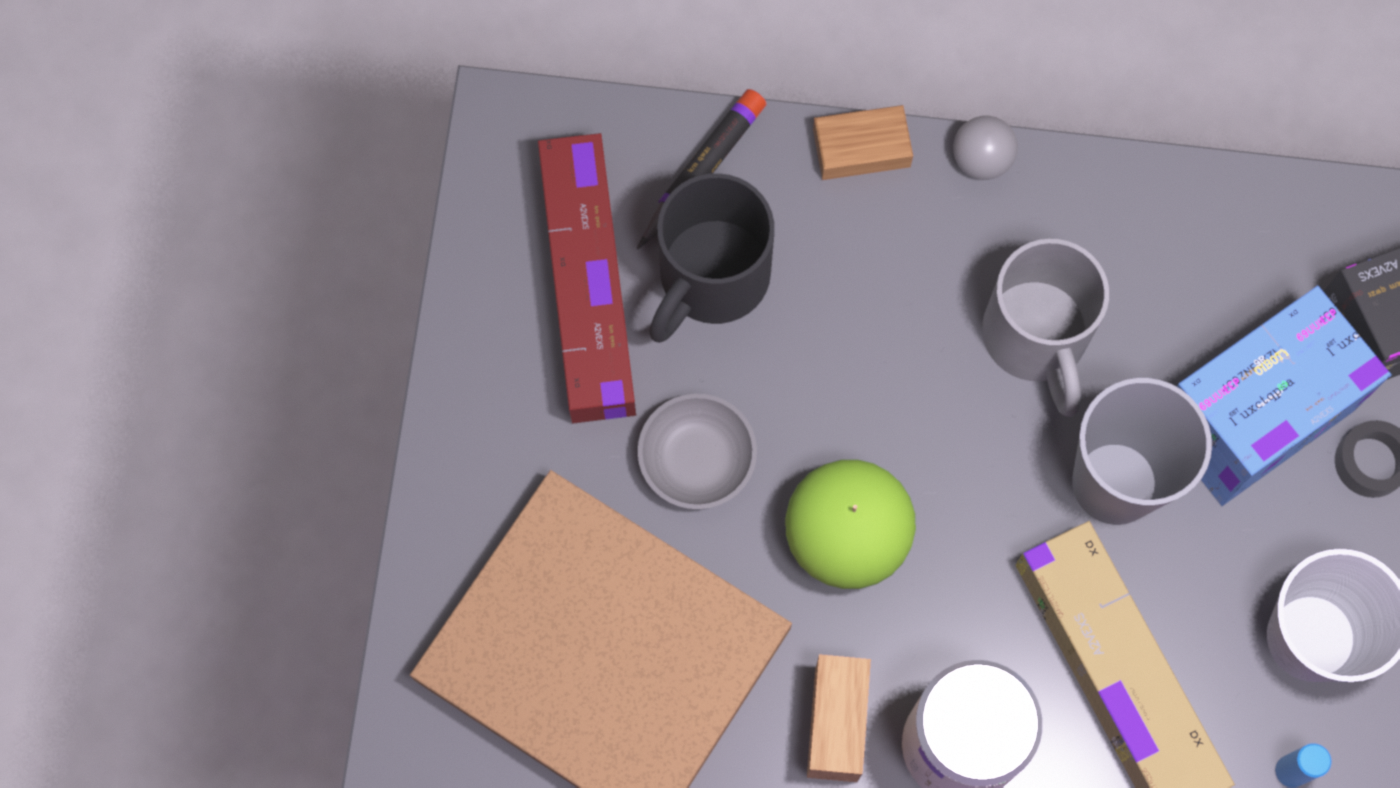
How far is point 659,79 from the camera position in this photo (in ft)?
7.53

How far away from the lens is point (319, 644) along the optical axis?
84.20 inches

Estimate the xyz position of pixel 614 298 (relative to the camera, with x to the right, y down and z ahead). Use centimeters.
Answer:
(-5.6, -6.2, 148.2)

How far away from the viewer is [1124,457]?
1484 mm

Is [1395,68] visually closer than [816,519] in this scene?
No

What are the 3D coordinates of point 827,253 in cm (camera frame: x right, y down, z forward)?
(8.5, -9.4, 152.7)

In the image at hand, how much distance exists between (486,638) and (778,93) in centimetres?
99.4

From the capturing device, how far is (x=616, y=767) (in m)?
1.41

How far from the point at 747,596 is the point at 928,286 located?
0.25 metres

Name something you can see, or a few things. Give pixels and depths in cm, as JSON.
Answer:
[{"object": "block", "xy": [862, 142], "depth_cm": 152.4}, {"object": "cup", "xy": [1337, 618], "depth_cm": 145.4}]

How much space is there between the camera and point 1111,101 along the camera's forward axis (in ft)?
7.50

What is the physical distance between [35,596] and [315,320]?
37.1 cm

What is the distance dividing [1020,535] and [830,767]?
206 mm

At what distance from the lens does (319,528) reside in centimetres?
216.9

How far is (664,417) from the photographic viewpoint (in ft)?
4.86

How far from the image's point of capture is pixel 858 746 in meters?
1.39

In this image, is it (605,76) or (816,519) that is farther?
(605,76)

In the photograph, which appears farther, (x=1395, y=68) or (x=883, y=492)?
(x=1395, y=68)
